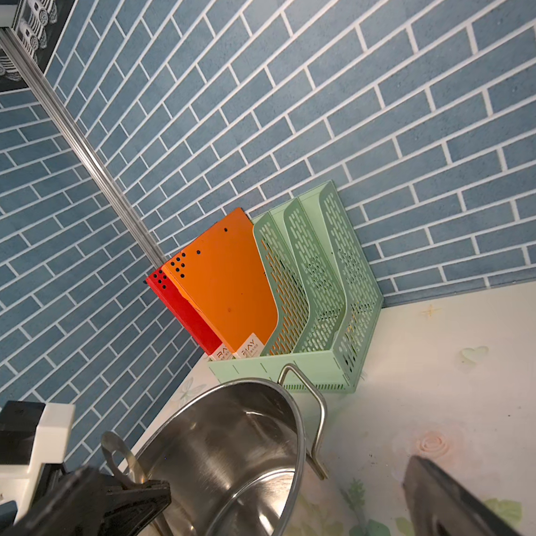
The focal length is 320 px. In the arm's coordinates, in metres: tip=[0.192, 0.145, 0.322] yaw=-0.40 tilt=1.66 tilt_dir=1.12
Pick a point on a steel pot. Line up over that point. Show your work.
Steel pot: pixel (242, 472)
Spot straight below the gripper: below the picture
Offset right in the picture ≈ -0.173 m
Offset up in the picture ≈ 0.291 m
Picture right, in the arm's axes = (cos(yaw), sin(yaw)) = (cos(-0.40), sin(-0.40)) = (0.921, -0.389)
Picture up, in the arm's axes = (-sin(yaw), cos(yaw)) = (0.389, 0.921)
Move = offset right * picture right + offset up * picture up = -0.173 * (0.921, -0.389) + 0.291 * (0.389, 0.921) = (-0.046, 0.335) m
Goal = tip + move = (0.192, 0.145) + (-0.046, 0.335) = (0.146, 0.480) m
Distance to move = sqrt((-0.046)^2 + 0.335^2) = 0.338 m
Lined up before moving (within 0.02 m)? 0.338 >= 0.02, so no
